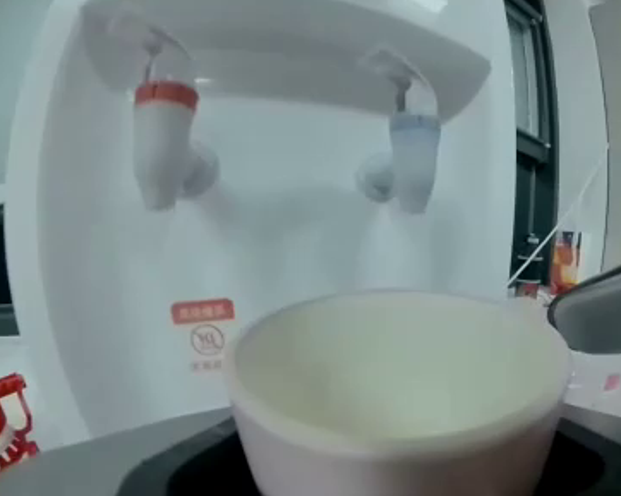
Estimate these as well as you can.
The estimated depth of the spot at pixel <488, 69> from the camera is 12.5 centimetres.
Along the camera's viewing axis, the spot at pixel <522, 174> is 97.2 centimetres out.
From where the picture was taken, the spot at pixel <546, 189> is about 86.4 centimetres away.
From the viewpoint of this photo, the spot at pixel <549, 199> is 84.9 centimetres away.
